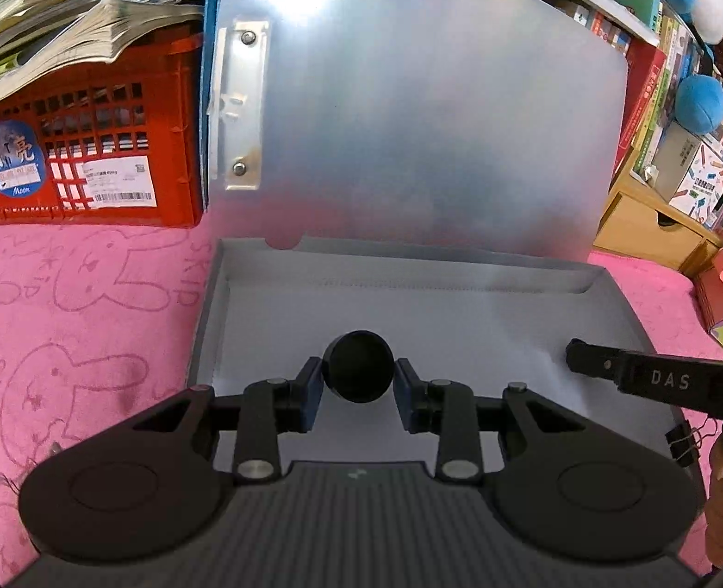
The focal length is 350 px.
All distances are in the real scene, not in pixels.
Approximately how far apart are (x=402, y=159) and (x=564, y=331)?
0.550 ft

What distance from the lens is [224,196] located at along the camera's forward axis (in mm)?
180

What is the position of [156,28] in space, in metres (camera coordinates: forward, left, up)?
(0.101, 0.093, 0.120)

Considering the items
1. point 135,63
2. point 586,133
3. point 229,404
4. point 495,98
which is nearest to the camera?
point 229,404

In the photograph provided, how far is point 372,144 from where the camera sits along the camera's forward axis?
0.191 metres

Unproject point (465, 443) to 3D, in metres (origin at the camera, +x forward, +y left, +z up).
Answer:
(0.070, -0.023, -0.034)

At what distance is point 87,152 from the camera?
17.5cm

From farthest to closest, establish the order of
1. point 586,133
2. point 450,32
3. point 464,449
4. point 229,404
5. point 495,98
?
1. point 586,133
2. point 495,98
3. point 450,32
4. point 229,404
5. point 464,449

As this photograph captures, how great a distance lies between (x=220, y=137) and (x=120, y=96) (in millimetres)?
86

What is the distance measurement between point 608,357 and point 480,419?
0.121 m

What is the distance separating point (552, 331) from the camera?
221 mm

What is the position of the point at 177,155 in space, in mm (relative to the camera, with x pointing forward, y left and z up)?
(190, 120, 89)

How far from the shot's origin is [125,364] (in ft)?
0.499

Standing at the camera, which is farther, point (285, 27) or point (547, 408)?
point (285, 27)

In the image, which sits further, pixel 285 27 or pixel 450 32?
pixel 450 32

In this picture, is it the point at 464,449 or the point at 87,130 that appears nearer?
the point at 464,449

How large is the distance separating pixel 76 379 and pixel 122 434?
12.7cm

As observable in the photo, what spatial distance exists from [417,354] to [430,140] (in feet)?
0.426

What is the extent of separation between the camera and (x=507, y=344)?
0.205 m

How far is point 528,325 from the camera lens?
21.9 centimetres

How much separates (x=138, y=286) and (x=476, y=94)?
0.248 m

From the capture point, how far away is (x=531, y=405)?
0.086m

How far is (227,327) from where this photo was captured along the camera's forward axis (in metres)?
0.179
